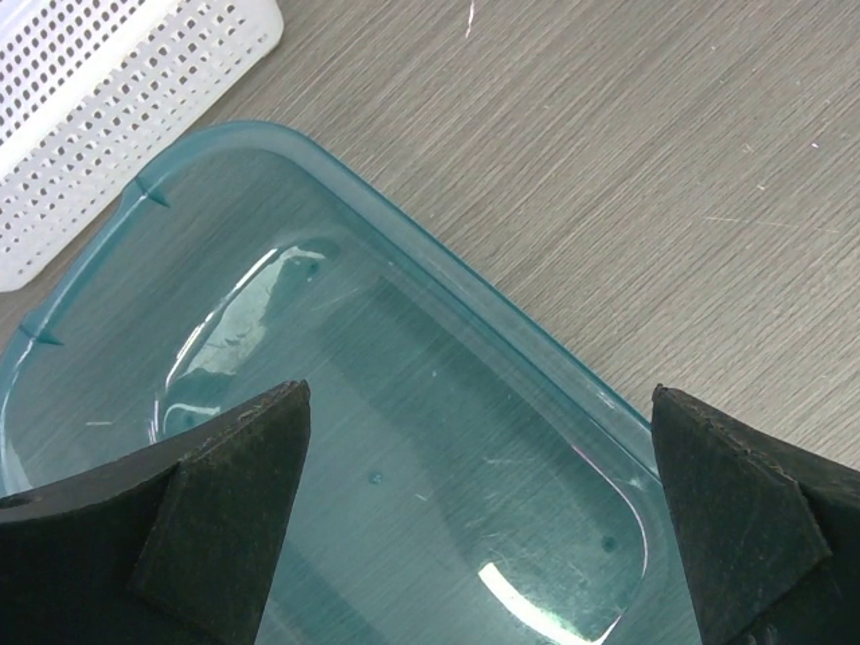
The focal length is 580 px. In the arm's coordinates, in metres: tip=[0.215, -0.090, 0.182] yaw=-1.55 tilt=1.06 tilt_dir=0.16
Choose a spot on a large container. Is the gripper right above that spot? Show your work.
Large container: pixel (479, 534)
Where the gripper would land: (560, 411)
Error right in the picture ≈ -0.046 m
Error up in the picture ≈ -0.067 m
Picture right, in the arm's axes = (cos(yaw), sin(yaw)) = (cos(-1.55), sin(-1.55)) = (0.021, -1.000)
Picture up, in the arm's axes = (-sin(yaw), cos(yaw)) = (1.000, 0.021)
Move = error right × picture right + error up × picture up = -0.046 × (0.021, -1.000) + (-0.067) × (1.000, 0.021) = (-0.068, 0.045) m
Goal = tip + move = (0.215, -0.090) + (-0.068, 0.045) = (0.147, -0.045) m
Distance to move = √((-0.068)² + 0.045²) = 0.082 m
Lined up (within 0.02 m)? 0.082 ≥ 0.02, so no
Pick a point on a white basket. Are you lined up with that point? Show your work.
White basket: pixel (67, 83)
Where the gripper would land: (560, 411)
Error right in the picture ≈ -0.233 m
Error up in the picture ≈ 0.161 m
Picture right, in the arm's axes = (cos(yaw), sin(yaw)) = (cos(-1.55), sin(-1.55)) = (0.021, -1.000)
Picture up, in the arm's axes = (-sin(yaw), cos(yaw)) = (1.000, 0.021)
Move = error right × picture right + error up × picture up = -0.233 × (0.021, -1.000) + 0.161 × (1.000, 0.021) = (0.156, 0.236) m
Goal = tip + move = (0.215, -0.090) + (0.156, 0.236) = (0.371, 0.146) m
Distance to move = √(0.156² + 0.236²) = 0.283 m
Lined up (within 0.02 m)? 0.283 ≥ 0.02, so no
